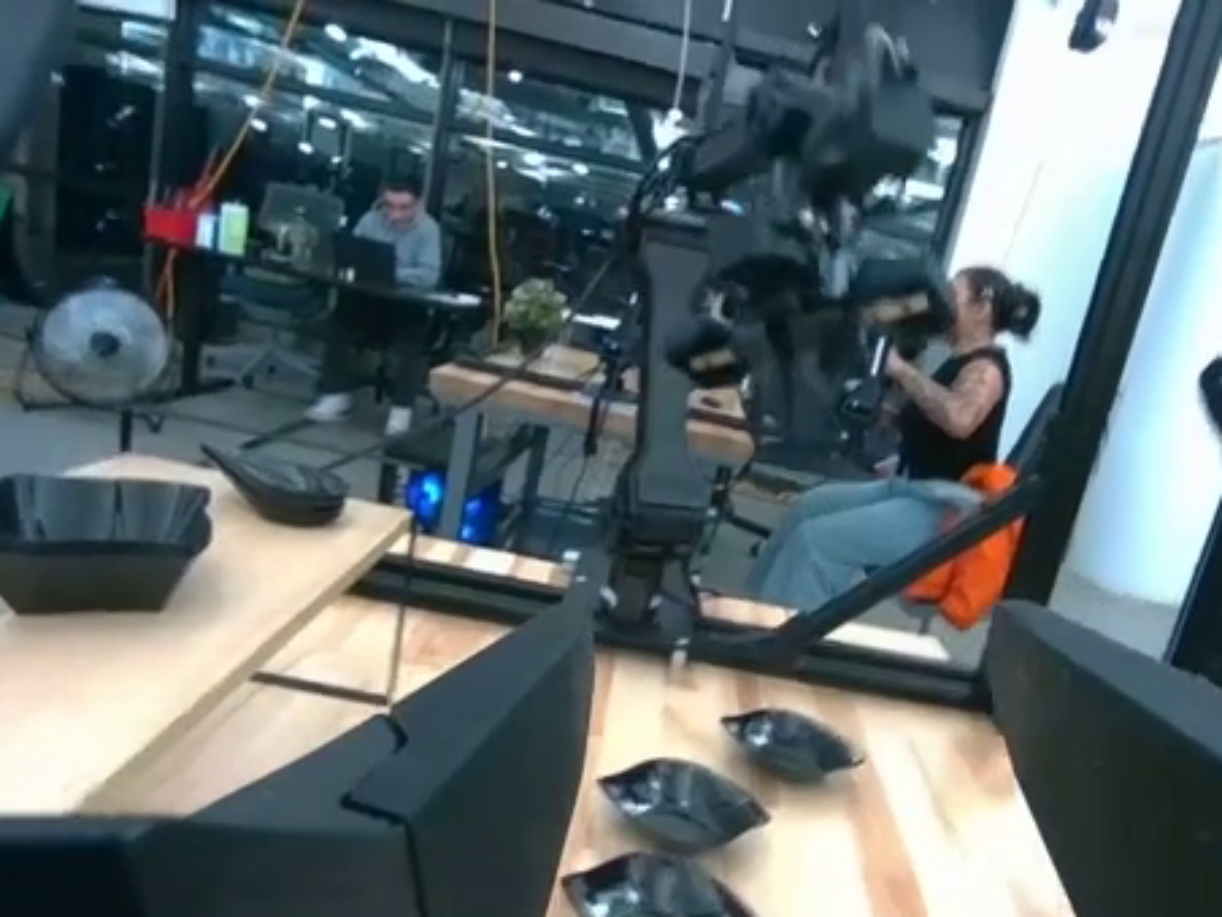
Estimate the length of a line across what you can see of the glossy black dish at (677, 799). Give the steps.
Actual span: about 8.6 cm
Edges: (621, 772), (737, 836)
Span in pixels = sqrt((737 - 621)^2 + (836 - 772)^2) = 132 px
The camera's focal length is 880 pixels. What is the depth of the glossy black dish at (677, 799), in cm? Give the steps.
Depth = focal length * actual span / span in pixels = 880 * 8.6 / 132 = 57.3 cm
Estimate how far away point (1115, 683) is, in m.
0.081
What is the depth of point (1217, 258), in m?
3.680
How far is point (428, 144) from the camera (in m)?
4.079
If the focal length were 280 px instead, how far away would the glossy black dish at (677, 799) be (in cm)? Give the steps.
Depth = focal length * actual span / span in pixels = 280 * 8.6 / 132 = 18.2 cm
